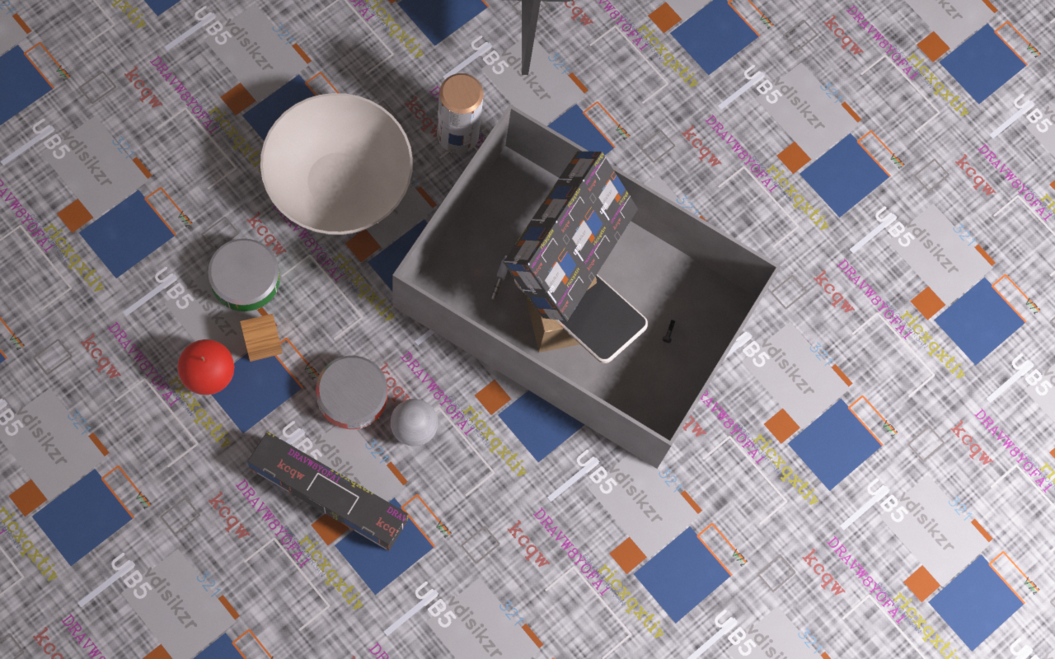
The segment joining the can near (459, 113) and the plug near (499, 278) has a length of 21 cm.
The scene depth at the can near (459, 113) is 224 cm.
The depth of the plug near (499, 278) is 230 cm.
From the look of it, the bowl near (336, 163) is 234 cm from the camera.
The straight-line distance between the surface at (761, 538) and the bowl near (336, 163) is 70 cm.
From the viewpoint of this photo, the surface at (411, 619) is 219 cm away.
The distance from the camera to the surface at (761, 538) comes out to 224 cm.
